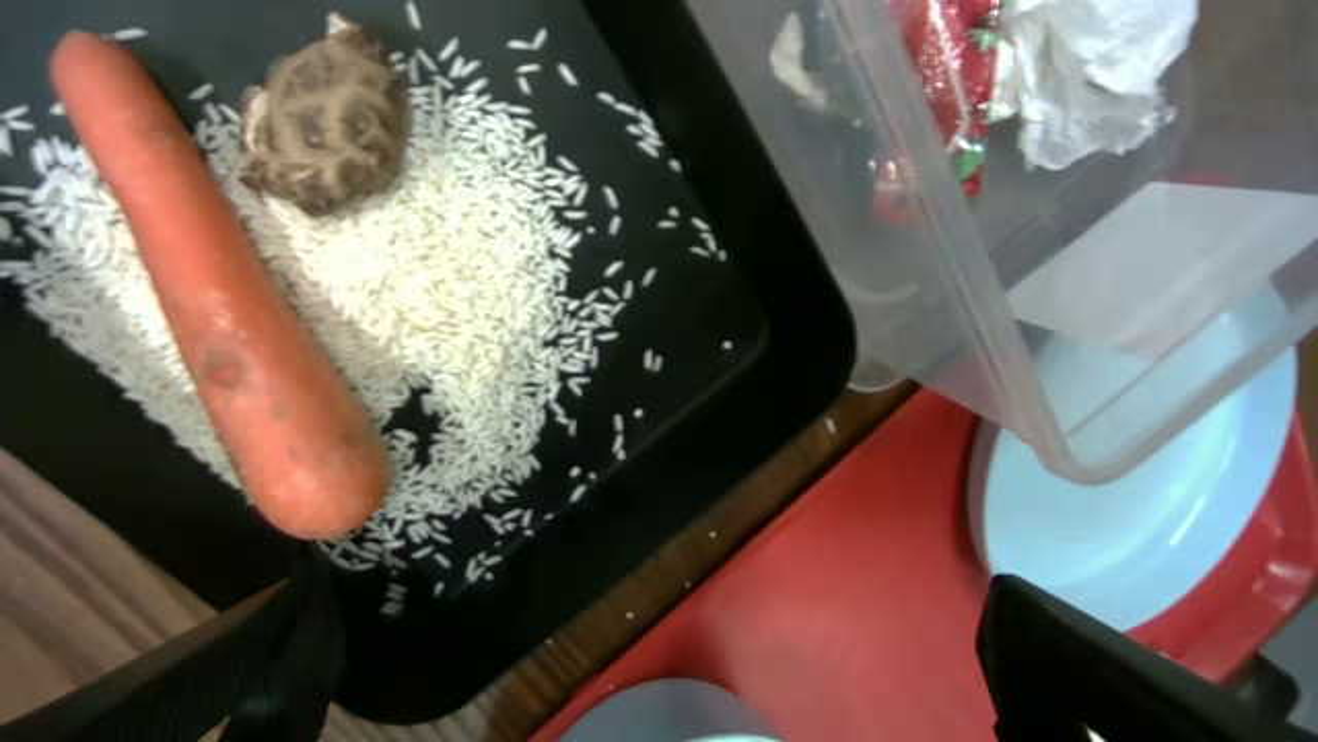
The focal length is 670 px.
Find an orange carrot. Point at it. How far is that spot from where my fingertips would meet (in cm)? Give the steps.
Where the fingertips would meet: pixel (654, 610), depth ≈ 9.5 cm
Orange carrot: pixel (299, 435), depth ≈ 16.6 cm
Ahead = object depth − fingertip depth = 16.6 − 9.5 = 7.1 cm
Right of the fingertips ≈ -8.9 cm
Down from the fingertips ≈ -1.8 cm
Total distance = √(ahead² + right² + down²) = √(7.1² + (-8.9)² + (-1.8)²) = 11.5 cm
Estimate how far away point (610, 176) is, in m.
0.208
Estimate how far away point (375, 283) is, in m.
0.192
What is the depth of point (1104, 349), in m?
0.191
